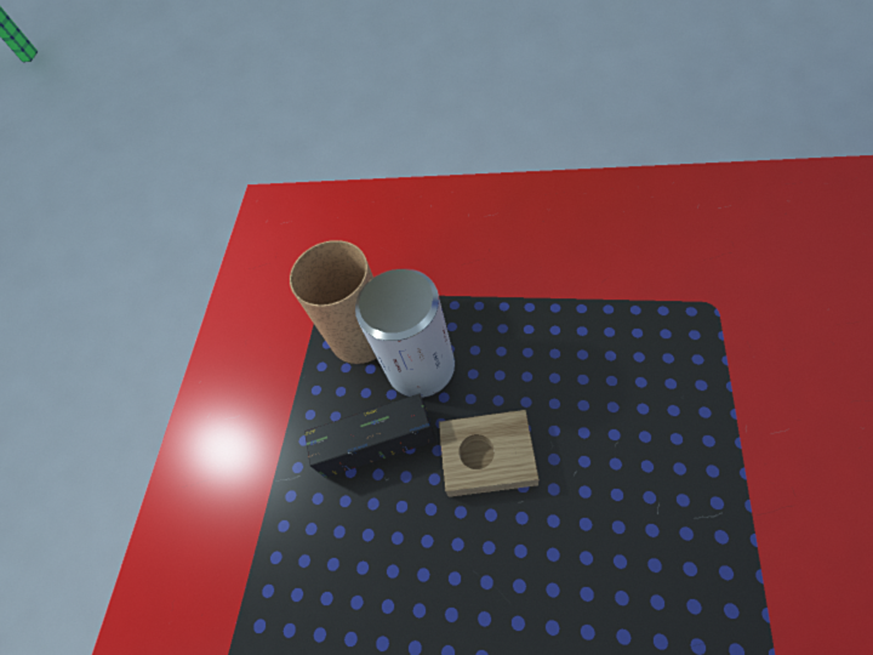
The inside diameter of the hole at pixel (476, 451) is 30 mm.
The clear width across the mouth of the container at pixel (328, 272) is 65 mm.
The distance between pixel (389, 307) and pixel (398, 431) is 108 mm.
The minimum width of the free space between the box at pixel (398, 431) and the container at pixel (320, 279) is 67 mm.
